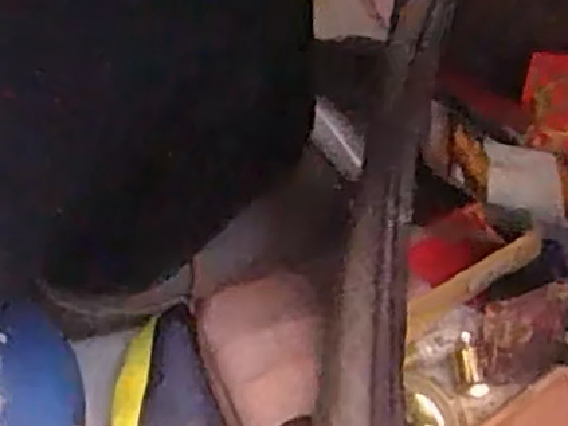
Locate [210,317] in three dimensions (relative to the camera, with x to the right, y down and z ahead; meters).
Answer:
(-0.050, 0.071, 0.615)

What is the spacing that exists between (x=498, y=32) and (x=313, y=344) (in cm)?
23.9

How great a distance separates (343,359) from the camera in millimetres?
441

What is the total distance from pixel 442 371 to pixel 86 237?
0.821 ft

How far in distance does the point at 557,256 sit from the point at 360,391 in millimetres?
232

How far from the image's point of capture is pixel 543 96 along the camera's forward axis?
62.8 cm

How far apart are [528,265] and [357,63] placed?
0.190m

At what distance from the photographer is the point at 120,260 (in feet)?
2.014

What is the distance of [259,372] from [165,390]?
65 mm

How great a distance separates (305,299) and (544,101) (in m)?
0.214

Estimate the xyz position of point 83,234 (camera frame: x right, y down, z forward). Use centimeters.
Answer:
(-13.3, 1.4, 60.9)

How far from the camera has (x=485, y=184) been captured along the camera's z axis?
1.938ft

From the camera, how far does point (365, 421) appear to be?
0.425m

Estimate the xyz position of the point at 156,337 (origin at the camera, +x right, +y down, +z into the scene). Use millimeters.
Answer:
(-86, 84, 614)

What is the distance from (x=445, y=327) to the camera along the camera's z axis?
59.2 cm

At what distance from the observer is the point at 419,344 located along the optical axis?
591 millimetres

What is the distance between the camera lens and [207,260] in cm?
62.9

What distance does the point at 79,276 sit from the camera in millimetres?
603
